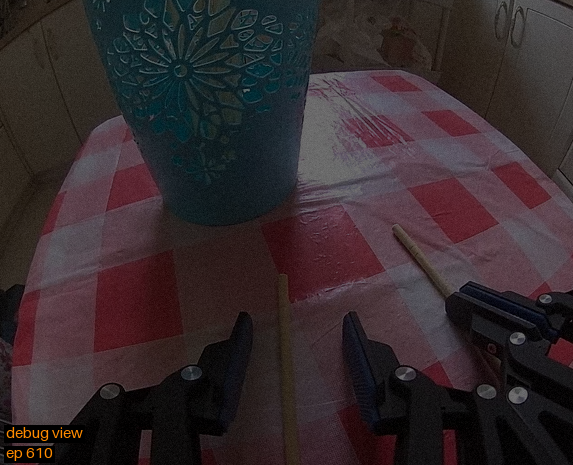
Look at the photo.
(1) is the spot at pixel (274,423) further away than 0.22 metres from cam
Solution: No
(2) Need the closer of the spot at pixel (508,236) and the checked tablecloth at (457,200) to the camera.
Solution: The spot at pixel (508,236)
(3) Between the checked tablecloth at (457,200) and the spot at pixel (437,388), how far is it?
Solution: 0.163 metres
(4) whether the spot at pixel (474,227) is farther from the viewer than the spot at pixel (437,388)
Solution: Yes
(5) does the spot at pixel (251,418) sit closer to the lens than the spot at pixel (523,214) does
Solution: Yes
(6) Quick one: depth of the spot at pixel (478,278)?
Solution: 0.138 metres
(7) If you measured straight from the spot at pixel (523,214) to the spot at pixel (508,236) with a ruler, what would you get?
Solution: 0.043 metres
